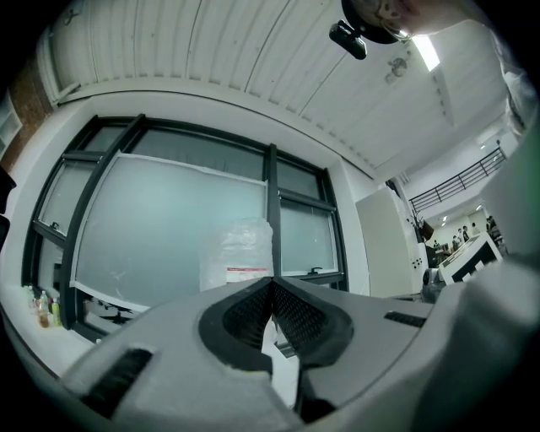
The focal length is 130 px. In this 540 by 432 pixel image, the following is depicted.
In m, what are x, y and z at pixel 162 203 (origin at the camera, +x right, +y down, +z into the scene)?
(-0.804, -0.090, 0.779)

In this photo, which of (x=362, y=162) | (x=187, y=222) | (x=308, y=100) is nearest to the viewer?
(x=187, y=222)

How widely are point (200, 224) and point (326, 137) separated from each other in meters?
1.816

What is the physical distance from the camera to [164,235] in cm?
72.3

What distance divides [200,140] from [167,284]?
1.376 m

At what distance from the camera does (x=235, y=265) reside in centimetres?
34.8

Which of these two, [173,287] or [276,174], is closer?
[173,287]

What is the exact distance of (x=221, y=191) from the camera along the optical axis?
1029mm

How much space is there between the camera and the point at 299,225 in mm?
1267

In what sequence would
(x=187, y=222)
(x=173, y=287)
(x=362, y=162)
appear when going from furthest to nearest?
(x=362, y=162), (x=187, y=222), (x=173, y=287)

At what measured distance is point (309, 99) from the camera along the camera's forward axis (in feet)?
3.659

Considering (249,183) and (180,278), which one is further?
(249,183)

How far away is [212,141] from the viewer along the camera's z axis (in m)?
1.222

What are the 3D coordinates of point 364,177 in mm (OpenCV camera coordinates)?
(1632, -665, 1871)

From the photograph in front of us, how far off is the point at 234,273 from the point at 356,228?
54.12 inches

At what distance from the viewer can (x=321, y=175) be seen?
1821 mm

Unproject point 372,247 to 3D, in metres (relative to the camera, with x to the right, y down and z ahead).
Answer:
(0.999, 0.313, 1.039)

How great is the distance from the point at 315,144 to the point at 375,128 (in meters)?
0.990

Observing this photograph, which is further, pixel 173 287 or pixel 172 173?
pixel 172 173

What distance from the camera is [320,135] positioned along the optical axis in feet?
4.751

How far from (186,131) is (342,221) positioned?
2.078 meters

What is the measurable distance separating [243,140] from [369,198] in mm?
1532

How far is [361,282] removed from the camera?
3.411 feet
